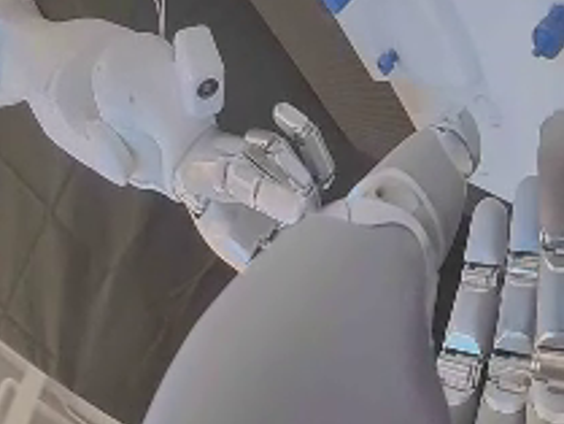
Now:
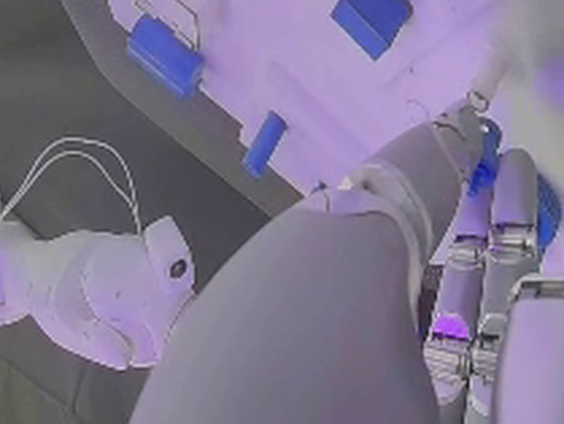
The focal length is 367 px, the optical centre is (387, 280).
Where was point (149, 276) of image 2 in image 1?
[172, 89]
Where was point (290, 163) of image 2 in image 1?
[363, 13]
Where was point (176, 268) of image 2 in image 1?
[205, 87]
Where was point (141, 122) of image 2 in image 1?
out of view
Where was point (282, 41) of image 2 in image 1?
out of view
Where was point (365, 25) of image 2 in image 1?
out of view
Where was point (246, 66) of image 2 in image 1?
out of view
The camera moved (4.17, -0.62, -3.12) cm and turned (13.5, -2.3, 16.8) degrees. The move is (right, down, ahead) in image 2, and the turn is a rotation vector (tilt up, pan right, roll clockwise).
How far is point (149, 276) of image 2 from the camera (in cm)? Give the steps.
Match in image 1: (172, 89)
Lens distortion: too large to triangulate
Depth ≈ 28.9 cm
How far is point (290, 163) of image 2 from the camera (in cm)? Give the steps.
Match in image 1: (363, 13)
Lens distortion: too large to triangulate
Depth ≈ 31.6 cm
